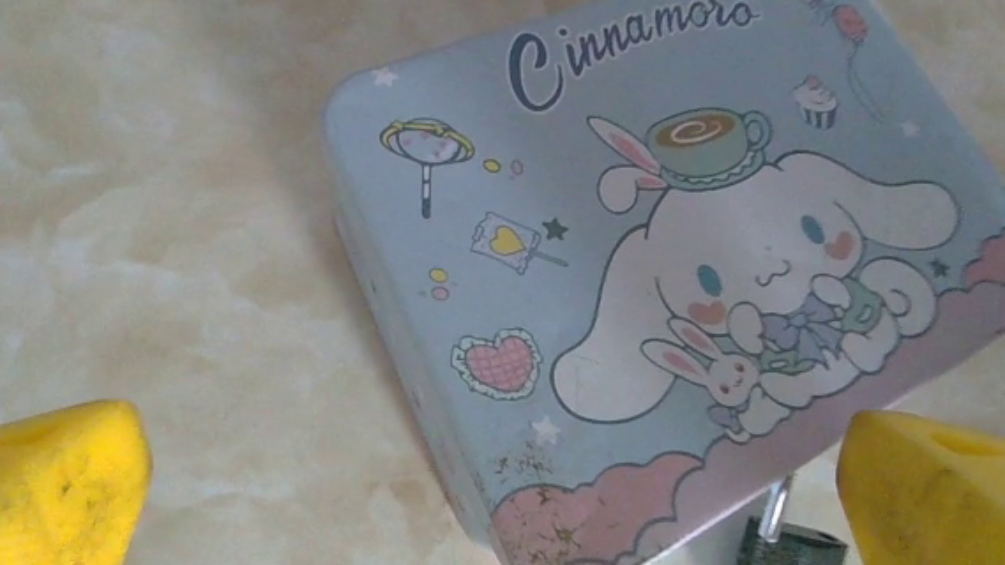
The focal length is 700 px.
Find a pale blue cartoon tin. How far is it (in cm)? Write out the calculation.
Location: (670, 226)
Opposite edges: (534, 21), (802, 461)
Size in pixels = √((802 − 534)² + (461 − 21)²) = 515 px
Physical size ≈ 12.7 cm
Depth = focal length × physical size ÷ size in pixels = 700 × 12.7 ÷ 515 = 17.3 cm
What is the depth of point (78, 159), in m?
0.228
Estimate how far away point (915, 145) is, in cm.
19.8
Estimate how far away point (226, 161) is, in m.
0.237
